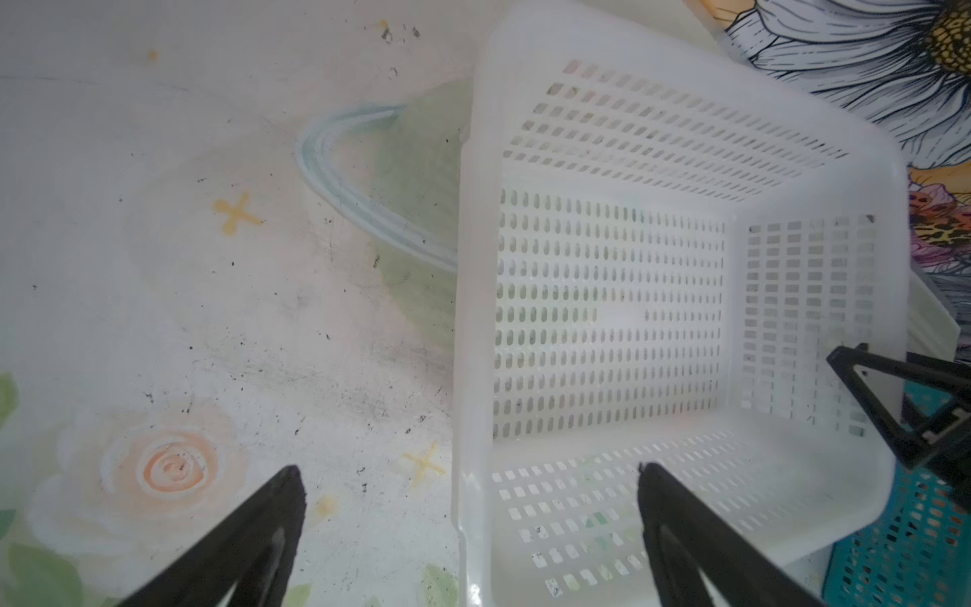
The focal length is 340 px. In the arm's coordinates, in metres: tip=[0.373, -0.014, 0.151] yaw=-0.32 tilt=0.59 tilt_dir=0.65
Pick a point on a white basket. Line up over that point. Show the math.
White basket: pixel (682, 216)
Going straight down, the gripper lands at: (395, 377)
Error right in the picture ≈ 0.263 m
Error up in the picture ≈ 0.118 m
Picture right, in the arm's axes = (cos(yaw), sin(yaw)) = (cos(-0.32), sin(-0.32)) = (0.949, -0.315)
Picture up, in the arm's axes = (-sin(yaw), cos(yaw)) = (0.315, 0.949)
Move = error right · picture right + error up · picture up = 0.263 · (0.949, -0.315) + 0.118 · (0.315, 0.949) = (0.287, 0.029) m
Target = tip + move = (0.373, -0.014) + (0.287, 0.029) = (0.660, 0.015) m
Distance to move = √(0.287² + 0.029²) = 0.288 m
Lined up before the move (within 0.02 m)? 0.288 ≥ 0.02, so no
